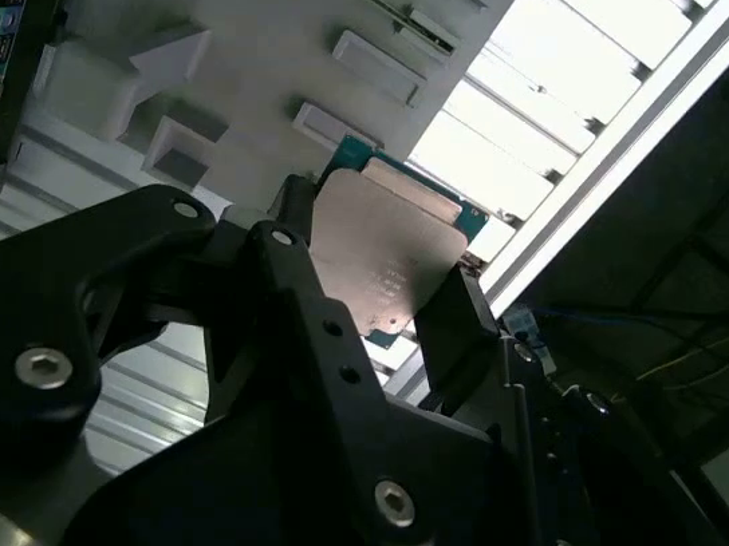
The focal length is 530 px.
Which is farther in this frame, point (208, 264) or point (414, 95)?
point (414, 95)

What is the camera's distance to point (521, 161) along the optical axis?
357 millimetres

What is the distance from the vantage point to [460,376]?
12.8cm

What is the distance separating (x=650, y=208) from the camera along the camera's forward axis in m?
1.243

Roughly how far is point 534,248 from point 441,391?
28.3 cm

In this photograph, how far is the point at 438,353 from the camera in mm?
138

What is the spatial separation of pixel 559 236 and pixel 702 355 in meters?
1.352

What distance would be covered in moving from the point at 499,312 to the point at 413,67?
7.65 inches

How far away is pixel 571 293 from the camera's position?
1.351 meters

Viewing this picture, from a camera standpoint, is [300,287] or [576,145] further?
[576,145]

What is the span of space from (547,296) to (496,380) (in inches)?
51.76

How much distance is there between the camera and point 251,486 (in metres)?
0.064

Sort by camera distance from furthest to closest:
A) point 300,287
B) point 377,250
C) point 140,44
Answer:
point 140,44 → point 377,250 → point 300,287

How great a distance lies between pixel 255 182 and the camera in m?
0.352

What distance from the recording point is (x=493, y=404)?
104 mm

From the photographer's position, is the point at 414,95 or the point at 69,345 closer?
the point at 69,345

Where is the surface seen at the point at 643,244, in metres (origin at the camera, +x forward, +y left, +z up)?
(1.286, -0.665, 0.069)

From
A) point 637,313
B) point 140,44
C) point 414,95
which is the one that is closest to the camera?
point 140,44

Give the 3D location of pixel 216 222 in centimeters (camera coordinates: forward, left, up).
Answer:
(10.7, 3.0, 1.0)

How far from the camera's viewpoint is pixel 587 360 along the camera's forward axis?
145.2 centimetres

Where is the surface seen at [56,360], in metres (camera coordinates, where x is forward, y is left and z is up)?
(0.061, 0.036, -0.010)

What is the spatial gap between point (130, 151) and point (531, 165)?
0.878 ft

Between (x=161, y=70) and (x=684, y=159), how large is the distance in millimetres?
1245
